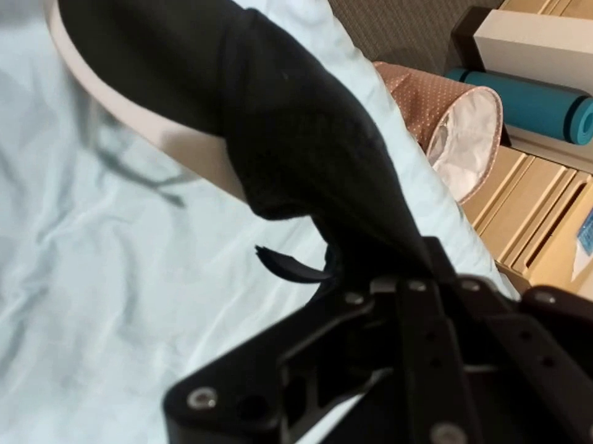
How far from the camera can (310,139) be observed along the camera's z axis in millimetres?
145

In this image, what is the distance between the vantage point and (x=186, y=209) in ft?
1.499

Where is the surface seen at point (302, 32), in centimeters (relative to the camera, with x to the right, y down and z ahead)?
(0.7, -18.9, 45.4)

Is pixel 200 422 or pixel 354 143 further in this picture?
pixel 354 143

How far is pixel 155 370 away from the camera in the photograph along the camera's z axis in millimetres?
514

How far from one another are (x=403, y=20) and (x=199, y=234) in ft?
4.972

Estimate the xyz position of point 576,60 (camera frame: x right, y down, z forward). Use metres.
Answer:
(0.985, -0.573, 1.520)

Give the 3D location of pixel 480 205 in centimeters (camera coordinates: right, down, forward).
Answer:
(51.1, -4.6, 122.0)

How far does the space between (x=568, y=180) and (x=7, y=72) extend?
1.233 metres

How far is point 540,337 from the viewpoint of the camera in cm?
9.2

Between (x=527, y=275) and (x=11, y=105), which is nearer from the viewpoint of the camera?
(x=11, y=105)

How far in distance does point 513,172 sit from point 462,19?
0.989 meters

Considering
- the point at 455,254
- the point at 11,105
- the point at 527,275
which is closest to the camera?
the point at 11,105

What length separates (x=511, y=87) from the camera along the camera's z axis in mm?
1737

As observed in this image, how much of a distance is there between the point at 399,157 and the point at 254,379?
1.820 feet

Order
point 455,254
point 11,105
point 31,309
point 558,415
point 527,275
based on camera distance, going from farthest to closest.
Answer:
point 527,275, point 455,254, point 31,309, point 11,105, point 558,415

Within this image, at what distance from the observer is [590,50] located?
1.458 meters

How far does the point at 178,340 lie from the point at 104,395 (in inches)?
3.45

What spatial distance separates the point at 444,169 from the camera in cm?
126.4

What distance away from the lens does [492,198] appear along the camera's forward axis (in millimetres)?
1205

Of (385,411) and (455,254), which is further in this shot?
(455,254)

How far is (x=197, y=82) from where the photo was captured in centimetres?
15.6

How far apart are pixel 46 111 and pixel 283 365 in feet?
1.080
